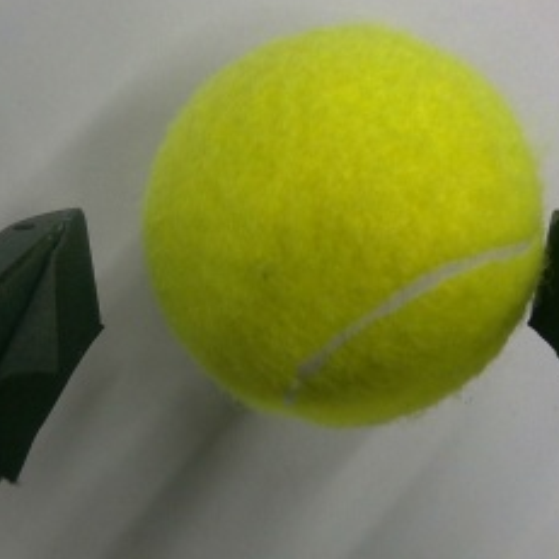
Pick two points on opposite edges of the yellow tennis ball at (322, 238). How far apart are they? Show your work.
Physical size ≈ 5.5 cm
Edge pixels: (169, 322), (522, 130)
Size in pixels = sqrt((522 - 169)^2 + (322 - 130)^2) = 402 px
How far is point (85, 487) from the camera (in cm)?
12.0
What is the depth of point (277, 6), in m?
0.12
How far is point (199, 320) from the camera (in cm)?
7.2
